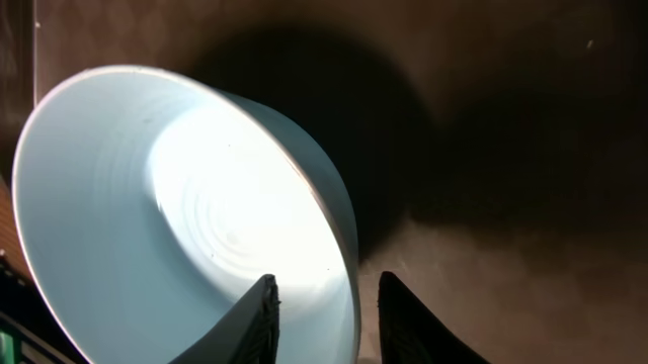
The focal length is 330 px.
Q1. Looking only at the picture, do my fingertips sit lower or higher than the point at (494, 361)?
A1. higher

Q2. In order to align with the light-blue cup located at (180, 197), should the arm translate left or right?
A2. left

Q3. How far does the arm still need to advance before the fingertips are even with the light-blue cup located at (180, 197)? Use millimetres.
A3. 52 mm

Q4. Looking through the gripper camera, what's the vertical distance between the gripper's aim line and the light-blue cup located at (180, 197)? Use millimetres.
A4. up by 7 mm

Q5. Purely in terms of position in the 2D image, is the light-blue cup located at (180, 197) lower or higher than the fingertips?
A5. higher

